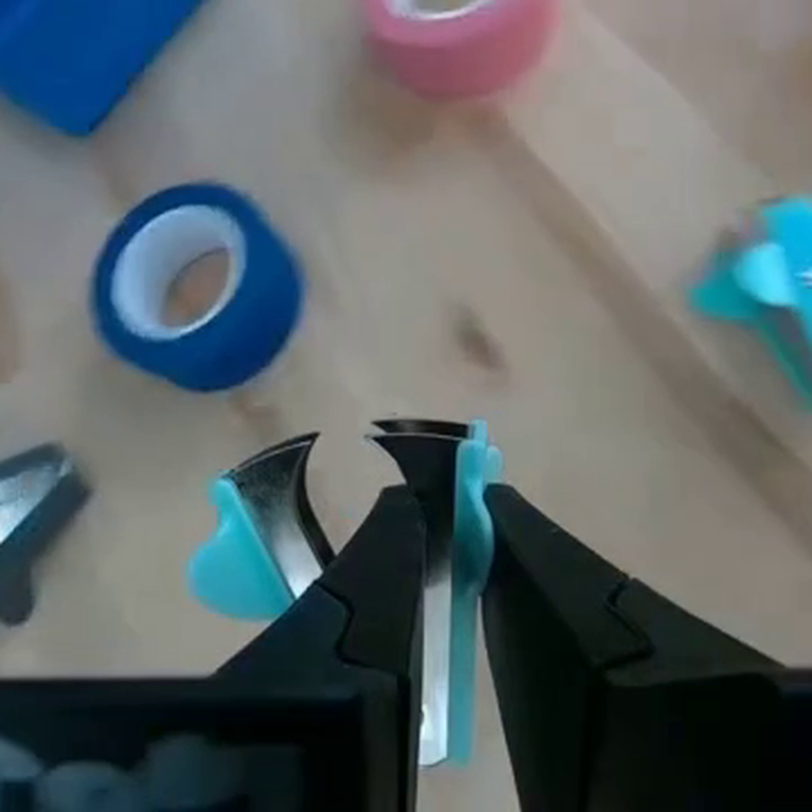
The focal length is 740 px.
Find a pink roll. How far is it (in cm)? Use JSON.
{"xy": [459, 53], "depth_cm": 22.1}
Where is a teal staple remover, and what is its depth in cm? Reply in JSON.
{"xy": [781, 283], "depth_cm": 16.6}
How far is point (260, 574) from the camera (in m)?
0.117
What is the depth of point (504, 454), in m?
0.203
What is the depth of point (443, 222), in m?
0.228
